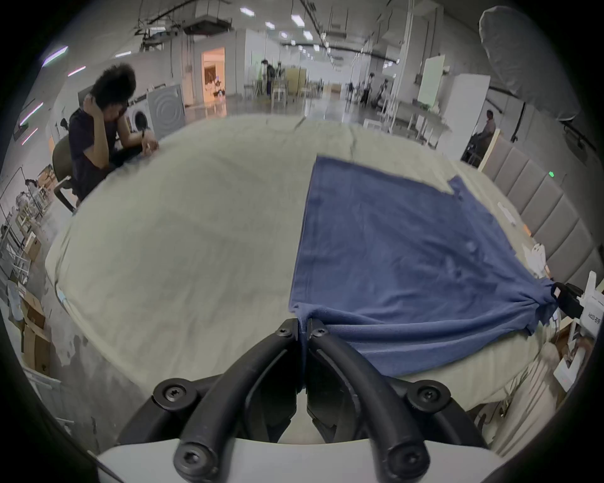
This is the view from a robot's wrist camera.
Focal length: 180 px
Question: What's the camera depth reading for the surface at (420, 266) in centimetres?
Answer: 23.5 cm.

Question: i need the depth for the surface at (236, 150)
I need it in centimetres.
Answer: 44.6 cm from the camera.

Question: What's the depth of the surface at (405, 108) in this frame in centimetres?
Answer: 223.0 cm from the camera.

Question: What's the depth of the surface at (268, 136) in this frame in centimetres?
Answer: Maybe 53.6 cm.

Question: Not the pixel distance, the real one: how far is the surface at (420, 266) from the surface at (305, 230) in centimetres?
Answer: Close to 18.6 cm.

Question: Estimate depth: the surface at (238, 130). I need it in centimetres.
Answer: Roughly 59.8 cm.

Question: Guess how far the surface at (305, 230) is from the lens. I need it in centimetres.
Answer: Close to 26.2 cm.

